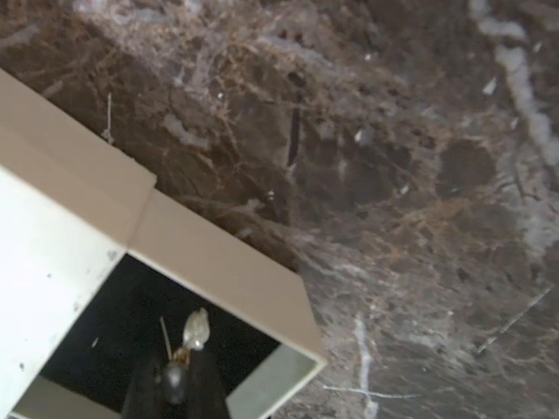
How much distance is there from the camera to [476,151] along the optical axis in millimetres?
126

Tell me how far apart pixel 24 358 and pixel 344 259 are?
4.00 inches

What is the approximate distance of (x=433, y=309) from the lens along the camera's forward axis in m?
0.153

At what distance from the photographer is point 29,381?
3.91 inches

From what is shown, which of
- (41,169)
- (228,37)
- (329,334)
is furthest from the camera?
(329,334)

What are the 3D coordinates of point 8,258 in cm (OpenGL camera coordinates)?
(-6.4, -1.2, -8.0)

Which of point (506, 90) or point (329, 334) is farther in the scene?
point (329, 334)

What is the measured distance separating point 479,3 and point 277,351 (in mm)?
102

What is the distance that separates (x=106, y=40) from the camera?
94 millimetres

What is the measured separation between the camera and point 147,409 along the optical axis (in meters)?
0.075

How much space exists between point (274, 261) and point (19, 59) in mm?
100

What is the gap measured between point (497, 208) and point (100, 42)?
0.412 feet

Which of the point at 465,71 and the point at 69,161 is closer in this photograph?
the point at 69,161

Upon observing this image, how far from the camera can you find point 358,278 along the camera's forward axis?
0.143 meters

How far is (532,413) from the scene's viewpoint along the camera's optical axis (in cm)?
18.1

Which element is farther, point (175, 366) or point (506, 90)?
point (506, 90)

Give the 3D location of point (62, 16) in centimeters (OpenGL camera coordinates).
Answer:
(-5.8, 4.9, -8.9)

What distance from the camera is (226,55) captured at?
0.102 meters

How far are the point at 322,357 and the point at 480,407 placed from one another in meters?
0.094

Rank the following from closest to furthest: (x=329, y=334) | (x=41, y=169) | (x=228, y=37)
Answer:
(x=41, y=169) < (x=228, y=37) < (x=329, y=334)

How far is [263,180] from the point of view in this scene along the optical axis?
121mm

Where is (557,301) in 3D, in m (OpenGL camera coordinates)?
(0.085, -0.026, -0.156)

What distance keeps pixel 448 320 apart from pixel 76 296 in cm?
12.4
